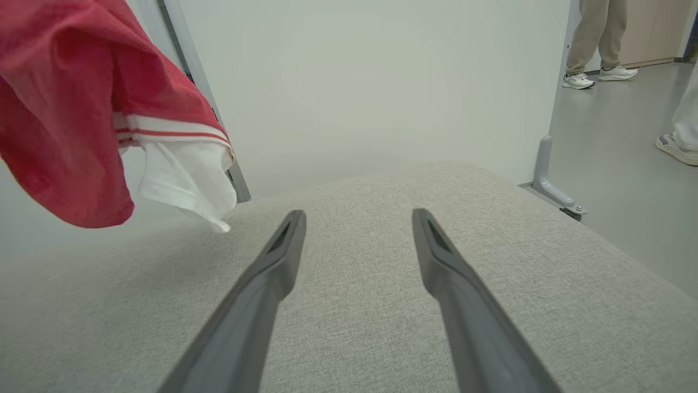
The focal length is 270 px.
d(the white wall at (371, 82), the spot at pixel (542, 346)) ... 65 centimetres.
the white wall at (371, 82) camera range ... 70 centimetres.
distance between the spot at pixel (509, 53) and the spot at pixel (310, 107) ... 56 centimetres.
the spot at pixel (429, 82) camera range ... 72 centimetres.
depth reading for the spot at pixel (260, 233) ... 36 centimetres.
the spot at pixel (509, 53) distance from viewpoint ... 72 centimetres.
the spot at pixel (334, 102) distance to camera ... 70 centimetres.
